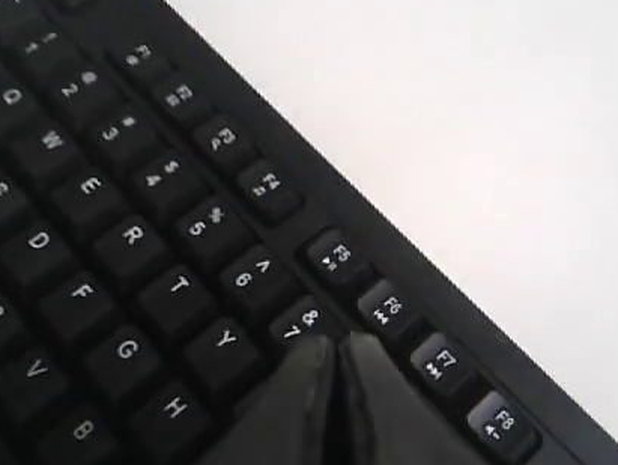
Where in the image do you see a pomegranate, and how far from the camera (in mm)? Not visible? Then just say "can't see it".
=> can't see it
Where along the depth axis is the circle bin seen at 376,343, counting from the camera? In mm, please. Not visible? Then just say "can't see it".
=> can't see it
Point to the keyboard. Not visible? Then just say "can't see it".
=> 72,235
